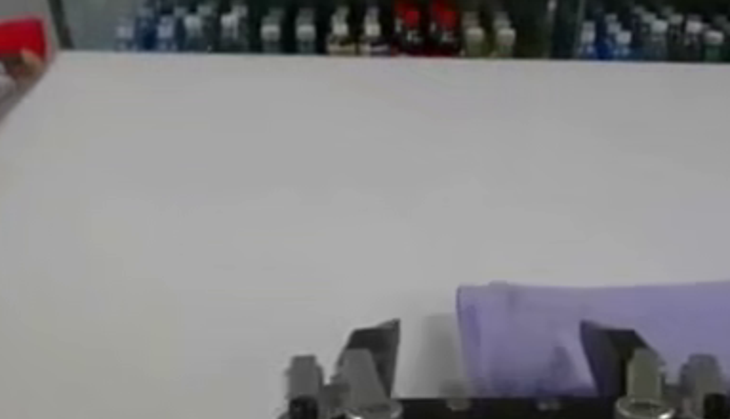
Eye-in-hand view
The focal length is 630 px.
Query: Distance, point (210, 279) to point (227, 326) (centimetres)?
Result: approximately 3.5 cm
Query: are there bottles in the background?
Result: Yes, along the top.
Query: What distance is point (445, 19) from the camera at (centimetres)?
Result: approximately 133.0 cm
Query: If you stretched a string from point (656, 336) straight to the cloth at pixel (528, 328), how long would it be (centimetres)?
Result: approximately 5.8 cm
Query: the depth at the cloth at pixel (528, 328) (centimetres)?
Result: approximately 26.9 cm
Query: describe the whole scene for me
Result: The gripper's two jaws are at the bottom of the frame over a mostly empty white surface, with a light purple cloth-like item at the lower right. Rows of bottles with pale and red tops or contents line the background, and part of something red shows at the upper left edge.
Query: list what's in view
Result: White table, purple cloth, gripper jaws, rows of bottles, red object at left edge
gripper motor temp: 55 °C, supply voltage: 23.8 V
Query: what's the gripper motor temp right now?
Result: The gripper motor is at 55 °C.
